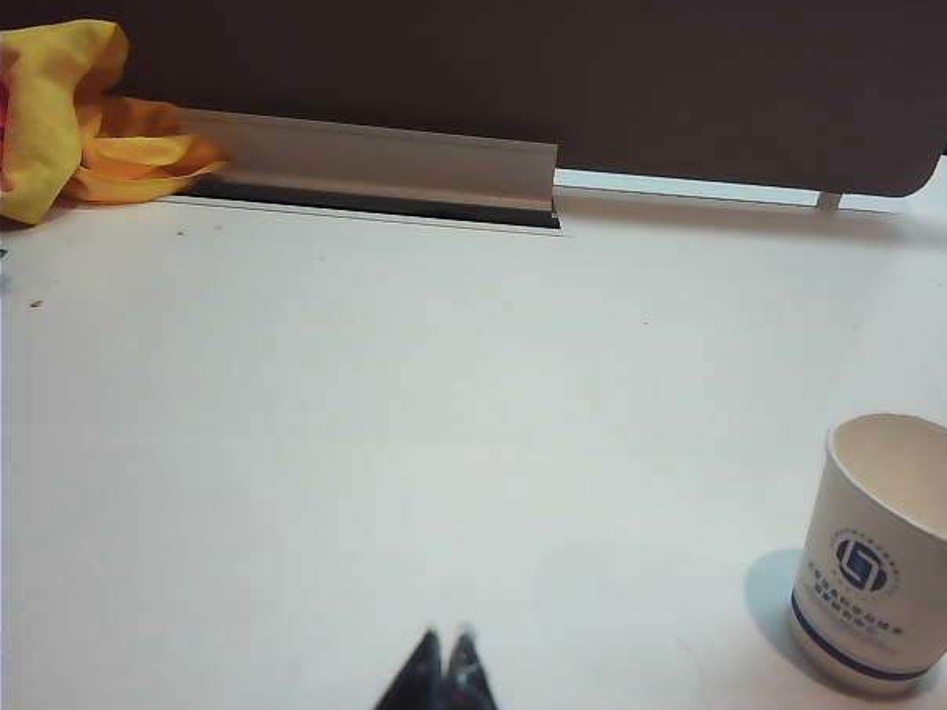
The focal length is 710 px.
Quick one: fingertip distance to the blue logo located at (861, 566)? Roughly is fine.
8 inches.
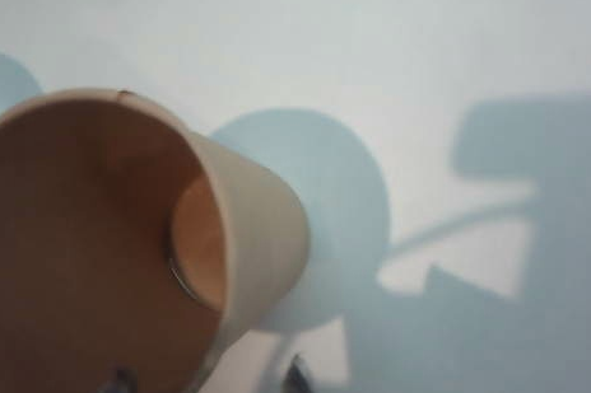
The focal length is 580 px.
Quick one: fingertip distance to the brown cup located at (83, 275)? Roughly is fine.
3 inches.
